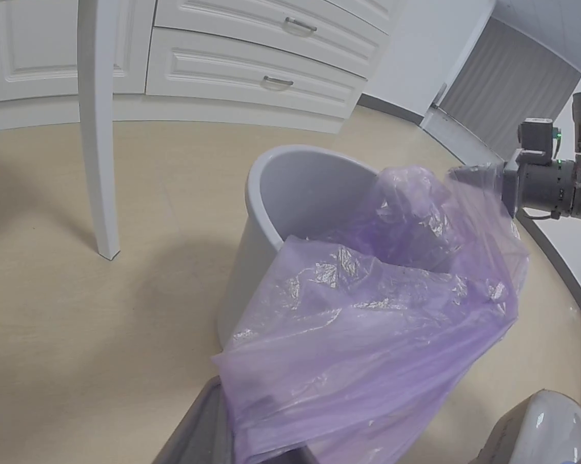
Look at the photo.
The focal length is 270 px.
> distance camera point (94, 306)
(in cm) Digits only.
28.5
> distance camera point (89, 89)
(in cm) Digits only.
17.9
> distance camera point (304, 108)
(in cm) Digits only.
92.4
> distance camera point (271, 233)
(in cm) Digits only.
17.2
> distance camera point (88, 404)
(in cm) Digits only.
20.7
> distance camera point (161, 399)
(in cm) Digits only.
25.2
